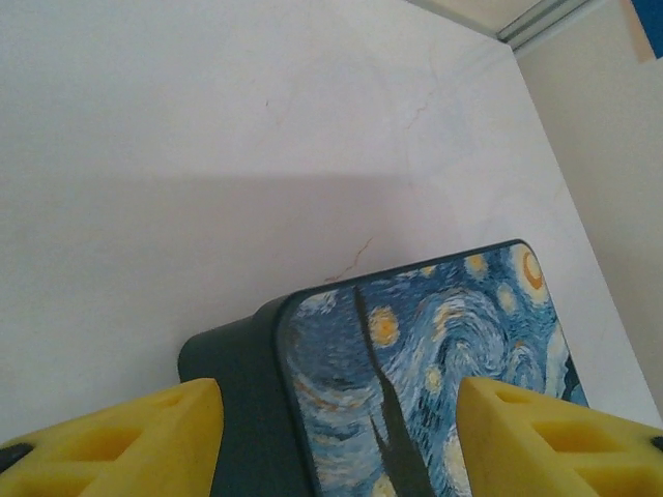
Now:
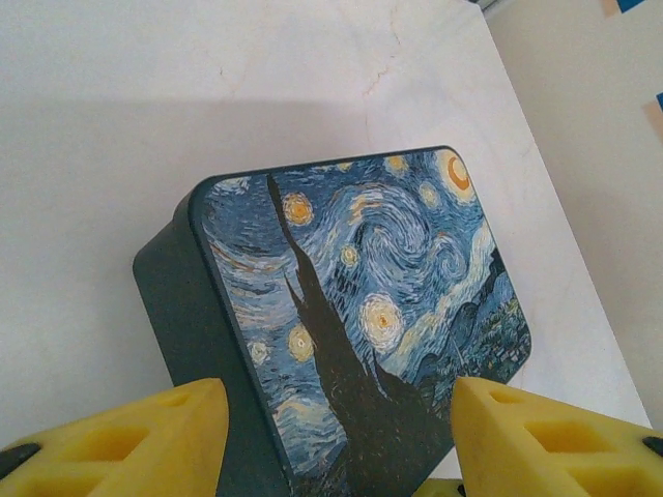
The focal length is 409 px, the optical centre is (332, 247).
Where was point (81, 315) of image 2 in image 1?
[107, 369]
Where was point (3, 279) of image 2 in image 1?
[25, 327]
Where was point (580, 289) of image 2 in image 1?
[614, 338]
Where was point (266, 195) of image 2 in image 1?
moved
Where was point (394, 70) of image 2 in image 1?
[431, 108]
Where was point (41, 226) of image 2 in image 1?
[71, 267]
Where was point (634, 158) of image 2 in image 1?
out of view
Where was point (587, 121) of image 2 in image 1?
[620, 164]
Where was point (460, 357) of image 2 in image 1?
hidden
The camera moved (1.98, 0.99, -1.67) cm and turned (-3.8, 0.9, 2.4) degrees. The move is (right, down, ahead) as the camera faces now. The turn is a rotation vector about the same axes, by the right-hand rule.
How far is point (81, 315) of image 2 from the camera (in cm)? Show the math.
Match in image 1: (107, 369)
Lens distortion: small
With the camera's turn undone = (107, 369) rotated by (3.8, -0.9, -2.4) degrees = (107, 350)
Parallax in y = 350 - 315 = 35 px
Pixels from centre = 350 - 247 = 103 px
Depth = (focal length × move down - pixels from centre × move ahead) / parallax = (409 × 0.99 - 103 × (-1.67)) / 35 = (404.91 - (-172.01)) / 35 = 576.92 / 35 = 16.5 cm
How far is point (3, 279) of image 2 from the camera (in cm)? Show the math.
Match in image 1: (25, 327)
Lens distortion: small
With the camera's turn undone = (25, 327) rotated by (3.8, -0.9, -2.4) degrees = (22, 313)
Parallax in y = 313 - 279 = 34 px
Pixels from centre = 313 - 247 = 66 px
Depth = (focal length × move down - pixels from centre × move ahead) / parallax = (409 × 0.99 - 66 × (-1.67)) / 34 = (404.91 - (-110.22)) / 34 = 515.13 / 34 = 15.2 cm
